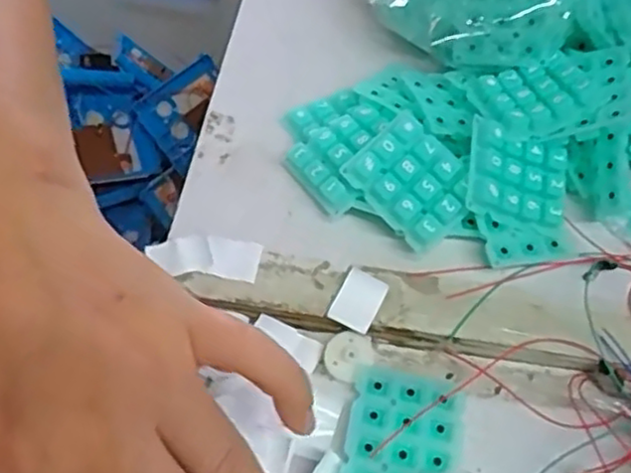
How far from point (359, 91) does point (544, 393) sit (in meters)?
0.183

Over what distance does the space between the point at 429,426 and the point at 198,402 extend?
4.83 inches

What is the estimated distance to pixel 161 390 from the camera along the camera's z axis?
22.0 cm

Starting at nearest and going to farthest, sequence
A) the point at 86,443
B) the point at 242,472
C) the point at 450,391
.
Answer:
1. the point at 86,443
2. the point at 242,472
3. the point at 450,391

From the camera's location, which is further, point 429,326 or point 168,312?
point 429,326

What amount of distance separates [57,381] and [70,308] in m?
0.022

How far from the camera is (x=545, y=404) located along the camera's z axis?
1.063 feet

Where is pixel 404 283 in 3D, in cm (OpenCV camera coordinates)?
(4.4, 2.3, 33.9)

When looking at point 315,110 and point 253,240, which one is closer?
point 253,240

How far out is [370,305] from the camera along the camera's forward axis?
329mm

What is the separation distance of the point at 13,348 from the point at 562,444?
0.234m

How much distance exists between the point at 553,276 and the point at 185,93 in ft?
2.327

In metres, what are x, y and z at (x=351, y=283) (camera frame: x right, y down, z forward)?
(0.017, 0.023, 0.334)

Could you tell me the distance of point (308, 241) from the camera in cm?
34.7

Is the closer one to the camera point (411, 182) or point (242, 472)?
point (242, 472)

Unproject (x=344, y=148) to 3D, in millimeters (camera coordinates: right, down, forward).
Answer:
(15, -45, 356)

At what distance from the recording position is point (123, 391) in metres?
0.213

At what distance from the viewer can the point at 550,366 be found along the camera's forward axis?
1.093 ft

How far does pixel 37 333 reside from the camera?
0.686ft

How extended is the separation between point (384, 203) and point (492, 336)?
81 mm

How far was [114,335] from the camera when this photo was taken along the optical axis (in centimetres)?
21.8

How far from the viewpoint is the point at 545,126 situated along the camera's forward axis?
34.3 centimetres

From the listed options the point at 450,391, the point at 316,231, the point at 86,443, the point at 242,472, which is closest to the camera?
the point at 86,443
